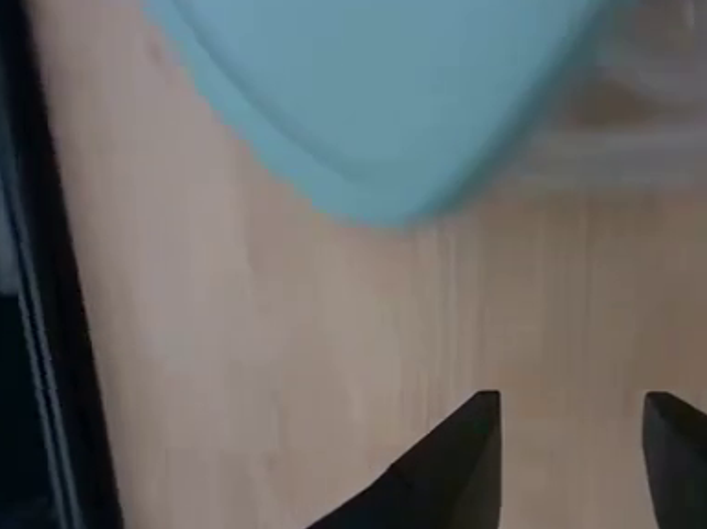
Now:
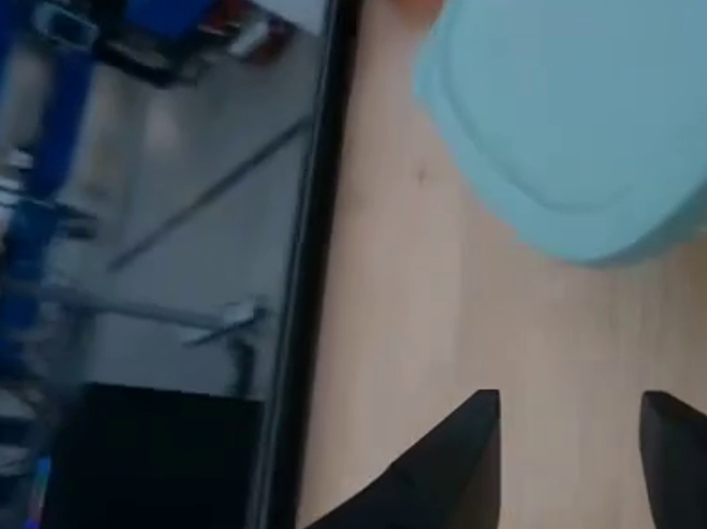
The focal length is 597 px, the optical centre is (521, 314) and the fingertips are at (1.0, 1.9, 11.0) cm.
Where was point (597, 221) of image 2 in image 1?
[385, 188]
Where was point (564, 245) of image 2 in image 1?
[355, 209]
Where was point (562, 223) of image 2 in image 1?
[348, 189]
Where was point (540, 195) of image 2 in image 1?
[319, 151]
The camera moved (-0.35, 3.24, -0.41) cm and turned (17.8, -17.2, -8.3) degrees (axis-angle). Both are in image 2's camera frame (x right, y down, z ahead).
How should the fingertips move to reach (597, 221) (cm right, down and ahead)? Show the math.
In image 1: (385, 188)
Lens distortion: small
Without the rotation = (385, 188) rotated by (-17.8, 17.2, 8.3) degrees = (574, 372)
Shift in y = 372 - 221 = 151 px
Pixels from centre = 372 - 314 = 58 px
Depth = (focal length * move down - pixels from centre * move ahead) / shift = (597 * 3.24 - 58 * (-0.41)) / 151 = (1934.28 - (-23.78)) / 151 = 1958.06 / 151 = 13.0 cm
Right of the camera = (x - centre x) * depth / focal length = (597 - 521) * 13.0 / 597 = 1.7 cm
Down from the camera = (y - centre y) * depth / focal length = (221 - 314) * 13.0 / 597 = -2.0 cm
Offset = (right, down, depth) - fingertips = (1.7, -2.0, 13.0) - (1.0, 1.9, 11.0) = (0.7, -3.9, 2.0) cm
Between the fingers? no
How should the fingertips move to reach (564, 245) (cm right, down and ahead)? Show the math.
In image 1: (355, 209)
Lens distortion: small
Without the rotation = (355, 209) rotated by (-17.8, 17.2, 8.3) degrees = (542, 388)
Shift in y = 388 - 245 = 143 px
Pixels from centre = 388 - 314 = 74 px
Depth = (focal length * move down - pixels from centre * move ahead) / shift = (597 * 3.24 - 74 * (-0.41)) / 143 = (1934.28 - (-30.34)) / 143 = 1964.62 / 143 = 13.7 cm
Right of the camera = (x - centre x) * depth / focal length = (564 - 521) * 13.7 / 597 = 1.0 cm
Down from the camera = (y - centre y) * depth / focal length = (245 - 314) * 13.7 / 597 = -1.6 cm
Offset = (right, down, depth) - fingertips = (1.0, -1.6, 13.7) - (1.0, 1.9, 11.0) = (0.0, -3.5, 2.7) cm
Between the fingers? no
